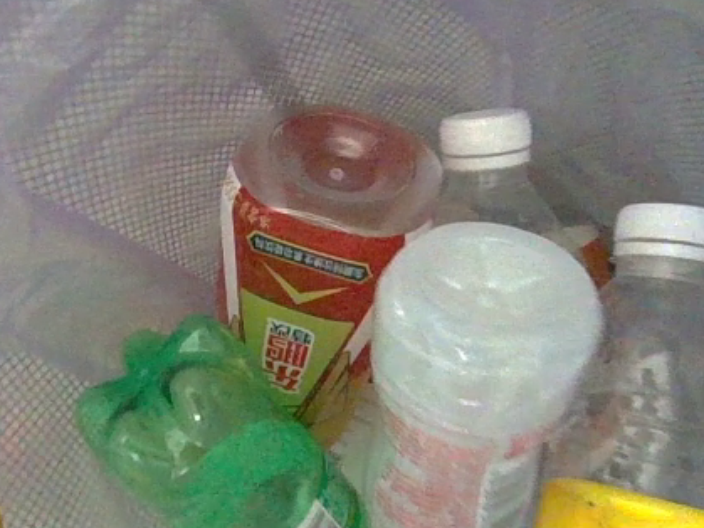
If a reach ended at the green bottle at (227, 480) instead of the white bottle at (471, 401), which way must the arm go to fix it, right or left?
right
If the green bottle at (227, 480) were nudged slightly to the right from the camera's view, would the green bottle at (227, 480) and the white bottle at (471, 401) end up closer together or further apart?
closer together
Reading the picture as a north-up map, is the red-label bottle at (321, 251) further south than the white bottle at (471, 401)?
no
